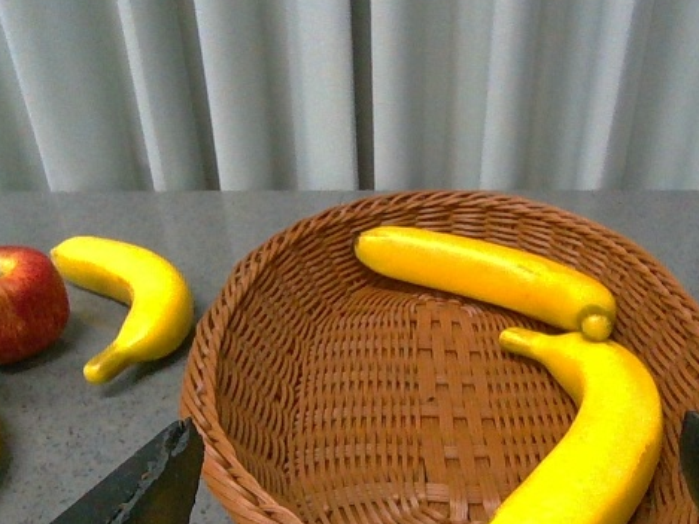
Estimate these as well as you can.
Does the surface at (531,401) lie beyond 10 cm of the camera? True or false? True.
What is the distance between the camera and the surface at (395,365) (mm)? 356 mm.
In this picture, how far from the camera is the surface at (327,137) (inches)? 26.1 in.
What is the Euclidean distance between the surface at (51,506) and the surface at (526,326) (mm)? 290 mm.
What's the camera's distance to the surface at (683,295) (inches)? 12.4 in.
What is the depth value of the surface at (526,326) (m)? 0.386 m.
